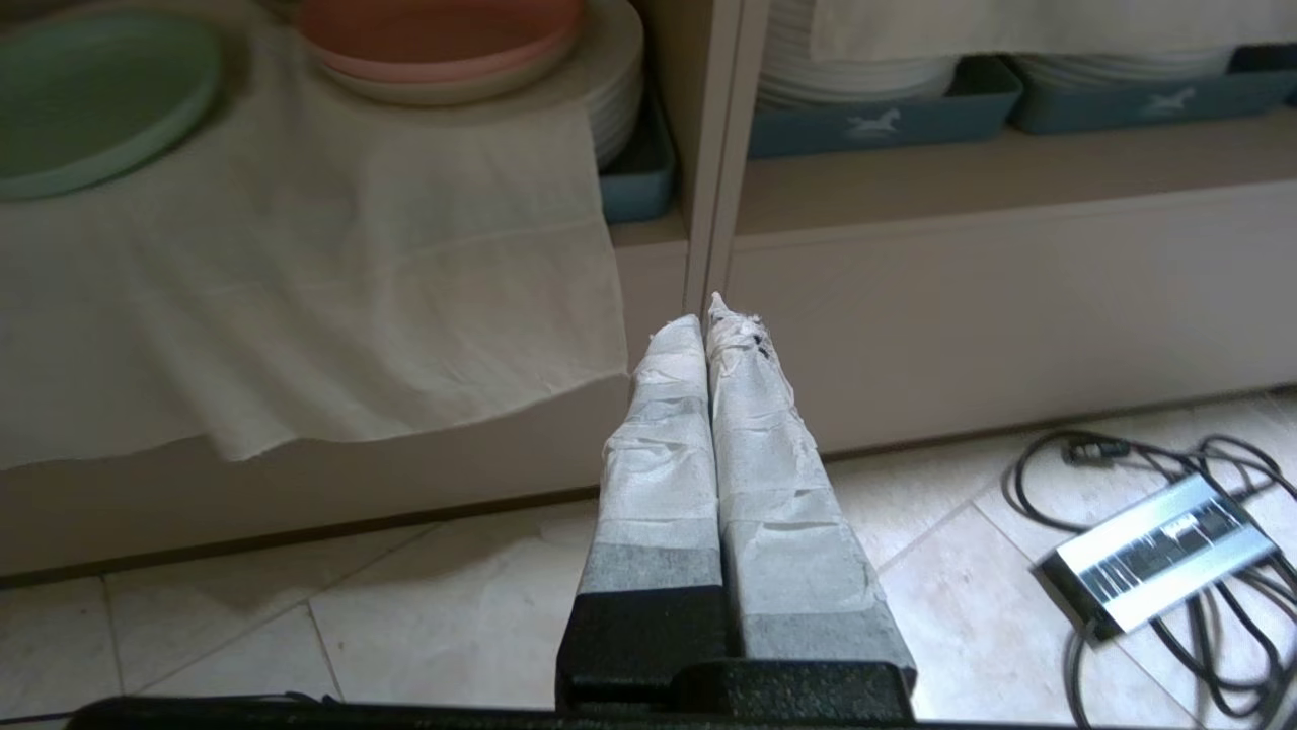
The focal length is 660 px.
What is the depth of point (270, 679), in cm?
66.0
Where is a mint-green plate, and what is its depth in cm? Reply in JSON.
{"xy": [109, 74], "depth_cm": 45.0}
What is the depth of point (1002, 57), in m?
0.531
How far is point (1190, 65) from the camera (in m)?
0.529
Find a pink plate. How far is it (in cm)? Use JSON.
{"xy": [393, 42], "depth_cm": 44.6}
